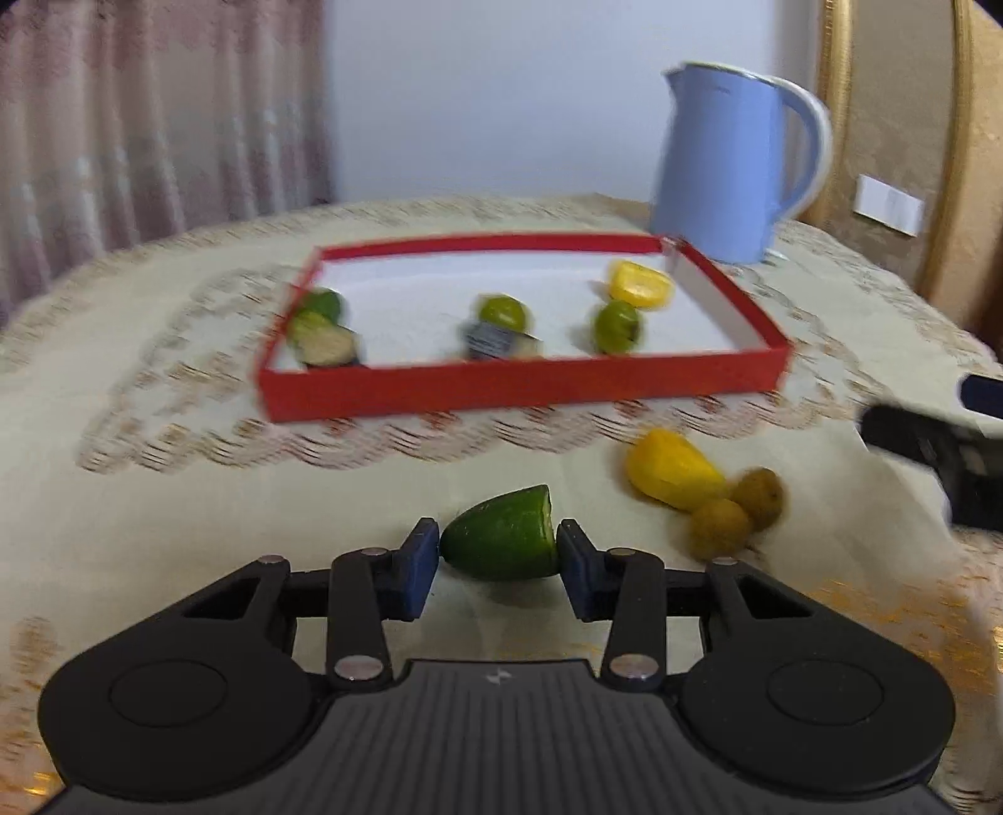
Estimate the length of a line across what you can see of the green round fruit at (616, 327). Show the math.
Actual size ~ 2.9 cm
Endpoints: (593, 327), (641, 327)
Size in the image = 641 - 593 = 48 px
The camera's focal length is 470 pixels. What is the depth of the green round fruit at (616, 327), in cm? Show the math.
Distance = focal length * actual size / size in the image = 470 * 2.9 / 48 = 28.4 cm
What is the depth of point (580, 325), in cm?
31.8
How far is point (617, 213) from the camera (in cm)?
57.7
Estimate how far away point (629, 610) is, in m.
0.076
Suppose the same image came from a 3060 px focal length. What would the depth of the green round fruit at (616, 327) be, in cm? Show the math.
Distance = focal length * actual size / size in the image = 3060 * 2.9 / 48 = 184.9 cm
